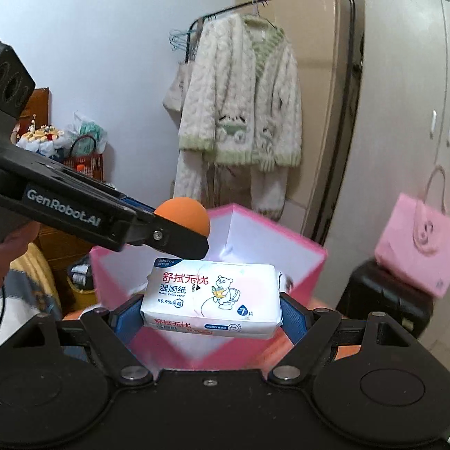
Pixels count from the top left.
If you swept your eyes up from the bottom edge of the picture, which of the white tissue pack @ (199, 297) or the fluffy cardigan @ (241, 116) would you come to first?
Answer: the white tissue pack
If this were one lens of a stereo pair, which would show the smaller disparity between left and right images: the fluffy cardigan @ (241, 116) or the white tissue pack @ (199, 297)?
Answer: the fluffy cardigan
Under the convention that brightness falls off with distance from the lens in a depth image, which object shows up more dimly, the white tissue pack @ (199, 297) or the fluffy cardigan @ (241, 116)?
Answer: the fluffy cardigan
